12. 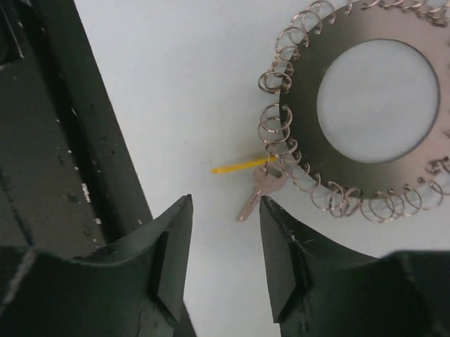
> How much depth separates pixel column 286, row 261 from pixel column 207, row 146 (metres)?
0.119 metres
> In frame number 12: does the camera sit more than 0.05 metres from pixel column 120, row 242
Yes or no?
Yes
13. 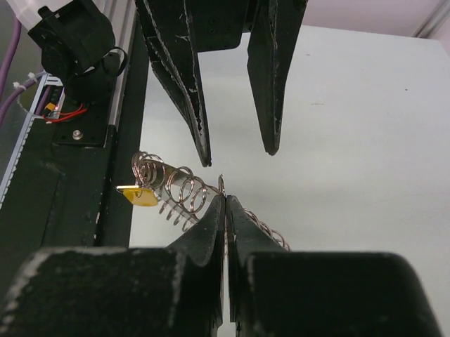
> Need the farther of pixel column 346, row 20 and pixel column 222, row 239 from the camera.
Pixel column 346, row 20
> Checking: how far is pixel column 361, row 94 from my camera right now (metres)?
0.543 metres
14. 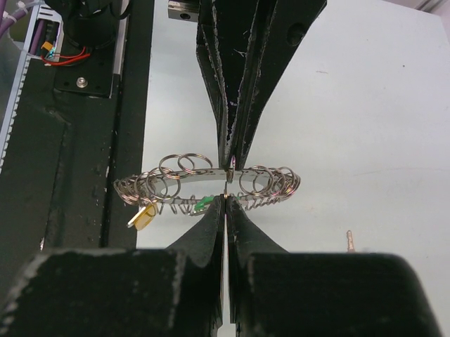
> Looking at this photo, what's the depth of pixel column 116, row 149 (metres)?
0.374 metres
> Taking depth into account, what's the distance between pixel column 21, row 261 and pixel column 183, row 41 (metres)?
0.385 metres
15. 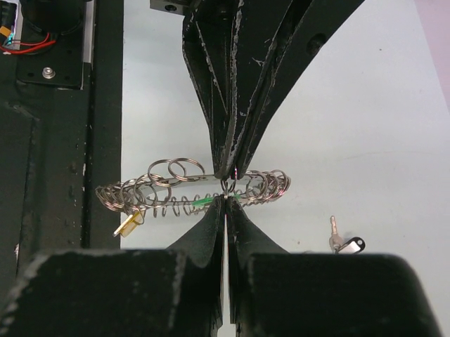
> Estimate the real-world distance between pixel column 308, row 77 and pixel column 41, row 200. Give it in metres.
0.456 metres
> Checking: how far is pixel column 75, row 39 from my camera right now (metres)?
0.371 metres
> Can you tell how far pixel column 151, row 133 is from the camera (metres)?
0.378 metres
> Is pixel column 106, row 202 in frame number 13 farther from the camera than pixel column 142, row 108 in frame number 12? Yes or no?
Yes
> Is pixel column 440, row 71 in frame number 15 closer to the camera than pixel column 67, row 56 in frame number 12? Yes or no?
No
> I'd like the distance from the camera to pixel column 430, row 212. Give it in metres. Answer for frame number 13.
0.433 metres
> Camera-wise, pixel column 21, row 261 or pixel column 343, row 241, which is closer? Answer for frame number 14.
Pixel column 21, row 261
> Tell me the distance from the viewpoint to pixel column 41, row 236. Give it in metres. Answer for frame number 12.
0.221 metres
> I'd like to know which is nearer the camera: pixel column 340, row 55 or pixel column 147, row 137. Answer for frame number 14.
Pixel column 147, row 137
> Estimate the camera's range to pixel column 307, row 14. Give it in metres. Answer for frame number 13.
0.659 metres
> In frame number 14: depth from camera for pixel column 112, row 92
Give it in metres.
0.394 metres
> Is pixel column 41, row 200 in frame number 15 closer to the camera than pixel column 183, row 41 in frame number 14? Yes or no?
Yes
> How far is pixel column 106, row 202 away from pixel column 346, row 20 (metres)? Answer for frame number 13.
0.694 metres
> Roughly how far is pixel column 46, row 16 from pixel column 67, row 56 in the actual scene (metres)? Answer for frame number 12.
0.032 metres
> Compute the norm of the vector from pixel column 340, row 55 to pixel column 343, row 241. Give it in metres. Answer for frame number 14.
0.366 metres
